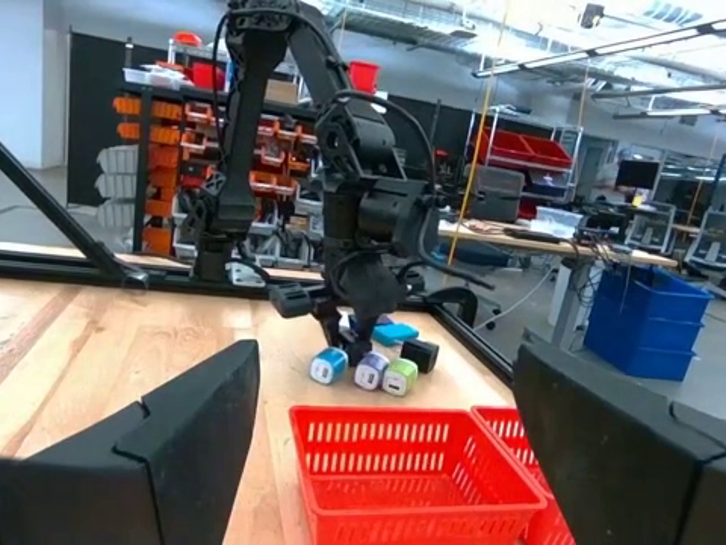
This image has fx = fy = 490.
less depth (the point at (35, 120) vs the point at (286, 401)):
point at (286, 401)
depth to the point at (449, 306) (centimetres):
82.6
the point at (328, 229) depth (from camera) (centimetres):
52.6
